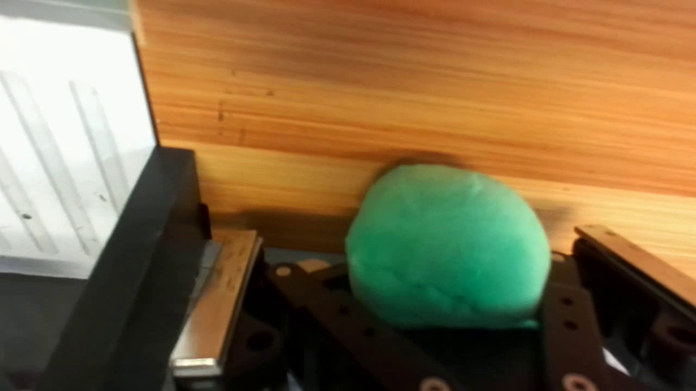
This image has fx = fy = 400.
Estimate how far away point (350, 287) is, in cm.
11.6
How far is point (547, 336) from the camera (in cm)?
8.0
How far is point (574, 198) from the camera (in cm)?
13.5
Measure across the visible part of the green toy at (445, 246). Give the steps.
Actual size ~ 5.2 cm
Edge pixels: (346, 246), (548, 247)
Size in the image = sqrt((548 - 346)**2 + (247 - 246)**2) = 202 px
